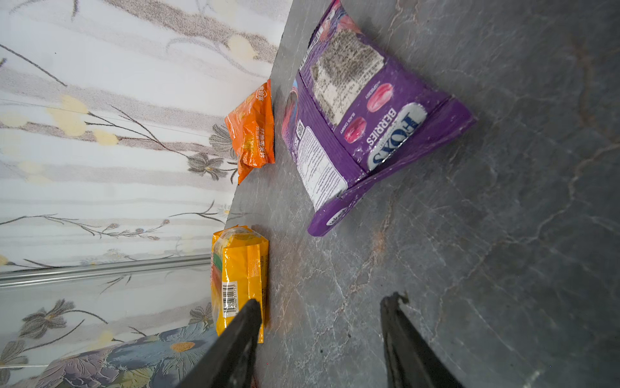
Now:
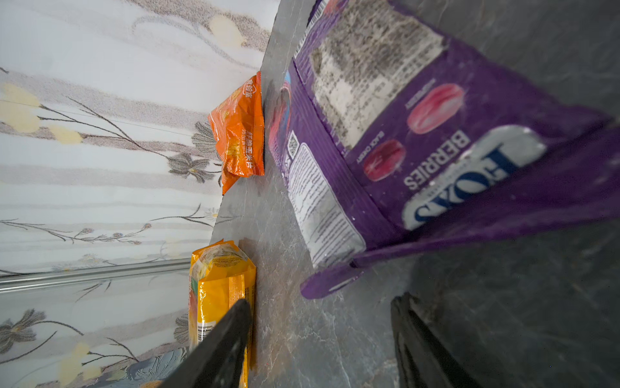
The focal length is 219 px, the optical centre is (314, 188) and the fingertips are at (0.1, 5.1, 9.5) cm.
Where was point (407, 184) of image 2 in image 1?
[368, 142]
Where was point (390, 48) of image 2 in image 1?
[357, 63]
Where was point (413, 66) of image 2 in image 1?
[369, 74]
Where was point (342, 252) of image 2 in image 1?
[334, 194]
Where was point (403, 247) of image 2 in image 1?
[369, 179]
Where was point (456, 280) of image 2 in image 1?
[399, 195]
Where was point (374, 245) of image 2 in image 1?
[352, 184]
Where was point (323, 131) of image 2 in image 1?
[320, 117]
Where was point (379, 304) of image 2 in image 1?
[359, 227]
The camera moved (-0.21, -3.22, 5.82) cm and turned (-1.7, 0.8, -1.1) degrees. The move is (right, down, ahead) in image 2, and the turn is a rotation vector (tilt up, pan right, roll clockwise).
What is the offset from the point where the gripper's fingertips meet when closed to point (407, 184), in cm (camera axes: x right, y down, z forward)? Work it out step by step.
Match in image 1: (368, 142)
Lens distortion: small, but non-square pixels can throw off triangulation
Estimated depth: about 7.8 cm
Right of the camera = (x - centre x) * depth / focal length = (407 - 314) * 7.8 / 219 = 3.3 cm
Down from the camera = (y - centre y) * depth / focal length = (184 - 188) * 7.8 / 219 = -0.1 cm
From the fingertips = (right, down, depth) - fingertips = (3.3, -0.1, 7.8) - (0.1, 5.1, 9.5) = (3.2, -5.2, -1.7) cm
If I closed now, would that point be between the fingertips? no
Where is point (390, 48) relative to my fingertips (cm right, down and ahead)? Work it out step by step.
Match in image 1: (357, 63)
Lens distortion: small
Corrected for the turn = (357, 63) rotated by (1.7, -0.8, 1.1) degrees = (357, 55)
Parallax in x = 357 - 390 = -33 px
Pixels from centre = 357 - 314 = 43 px
Depth = (focal length * move right - pixels from centre * move ahead) / parallax = (219 * (-0.21) - 43 * 5.82) / (-33) = (-45.99 - 250.26) / (-33) = -296.25 / (-33) = 9.0 cm
Right of the camera: about 3.1 cm
Down from the camera: about -5.4 cm
From the fingertips = (right, down, depth) - fingertips = (3.1, -5.4, 9.0) - (0.1, 5.1, 9.5) = (3.0, -10.5, -0.5) cm
If I closed now, would that point be between the fingertips? no
